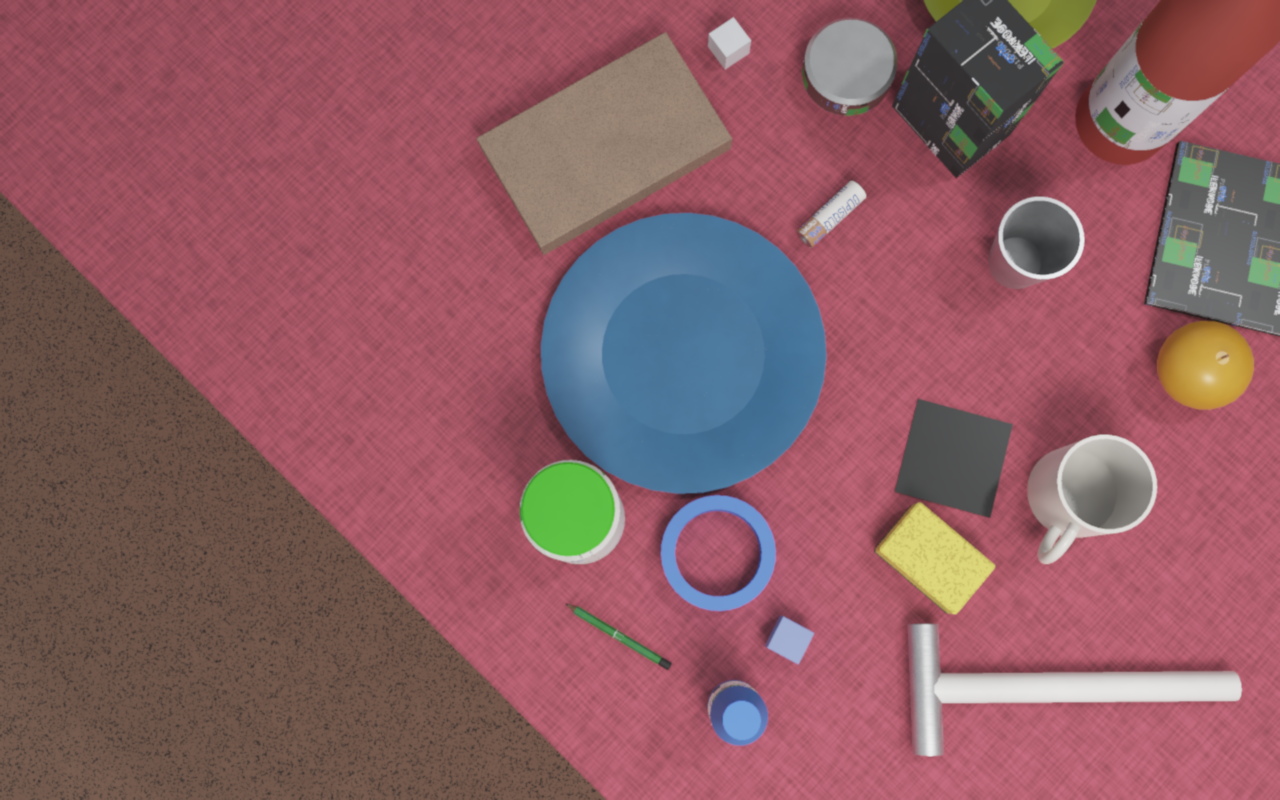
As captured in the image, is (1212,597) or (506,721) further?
(506,721)

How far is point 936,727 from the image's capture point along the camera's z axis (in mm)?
1084

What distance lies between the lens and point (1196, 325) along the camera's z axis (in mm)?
1102

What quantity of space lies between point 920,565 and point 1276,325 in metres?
0.40

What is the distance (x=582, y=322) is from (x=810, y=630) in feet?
1.13

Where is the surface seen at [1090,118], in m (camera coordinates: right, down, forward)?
(0.408, -0.255, 1.150)

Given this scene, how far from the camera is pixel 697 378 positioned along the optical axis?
1.16 metres

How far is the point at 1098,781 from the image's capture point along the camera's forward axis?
109.8 centimetres

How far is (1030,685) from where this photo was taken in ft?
3.57

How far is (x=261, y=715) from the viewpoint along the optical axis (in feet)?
6.53

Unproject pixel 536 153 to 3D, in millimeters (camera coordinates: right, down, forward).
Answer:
(-95, -226, 1164)

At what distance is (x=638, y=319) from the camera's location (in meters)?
1.16

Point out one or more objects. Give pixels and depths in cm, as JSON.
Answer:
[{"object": "plate", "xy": [683, 353], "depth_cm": 115.9}, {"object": "tile", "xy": [953, 458], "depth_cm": 114.1}]

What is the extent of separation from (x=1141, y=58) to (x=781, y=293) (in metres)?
0.35

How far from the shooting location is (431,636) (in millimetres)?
2002

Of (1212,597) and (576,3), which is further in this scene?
(576,3)

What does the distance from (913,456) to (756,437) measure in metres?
0.14

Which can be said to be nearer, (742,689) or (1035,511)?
(742,689)
